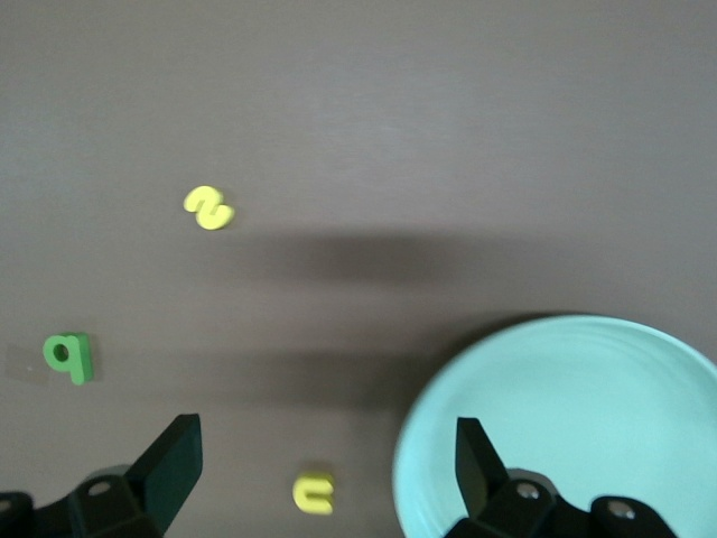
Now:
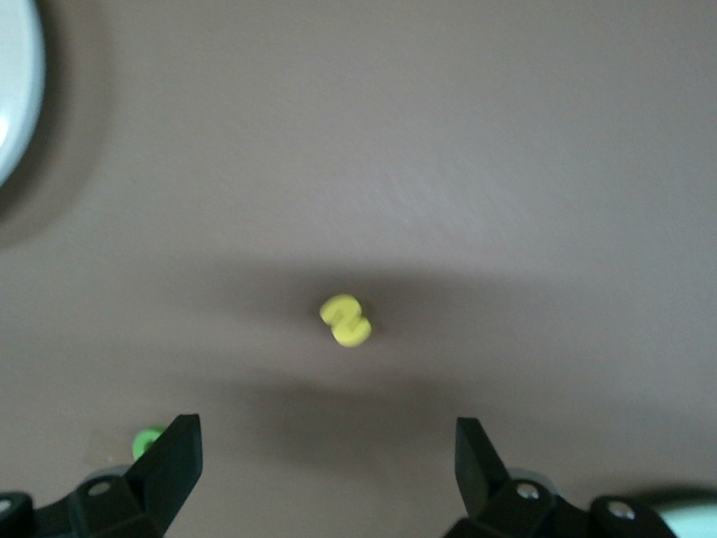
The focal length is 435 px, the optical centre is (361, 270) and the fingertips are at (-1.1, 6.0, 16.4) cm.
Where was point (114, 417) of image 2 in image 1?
[23, 330]
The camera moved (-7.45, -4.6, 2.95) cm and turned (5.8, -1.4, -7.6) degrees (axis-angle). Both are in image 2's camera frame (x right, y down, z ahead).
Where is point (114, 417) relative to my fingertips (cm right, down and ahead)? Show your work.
Match in image 1: (23, 330)
Lens distortion: small
Corrected for the turn = (23, 330) rotated by (-5.8, 1.4, 7.6) degrees = (27, 329)
Shift in y = 329 − 417 = -88 px
Pixels from centre = 329 − 270 = 59 px
Depth = (focal length × move down − pixels from centre × move ahead) / shift = (435 × (-4.6) − 59 × 2.95) / (-88) = (-2001 − 174.05) / (-88) = -2175.05 / (-88) = 24.7 cm
Right of the camera ≈ -14.2 cm
Down from the camera ≈ 8.4 cm
Offset = (right, down, depth) − fingertips = (-14.2, 8.4, 24.7) − (-1.1, 6.0, 16.4) = (-13.1, 2.4, 8.3) cm
Between the fingers? no
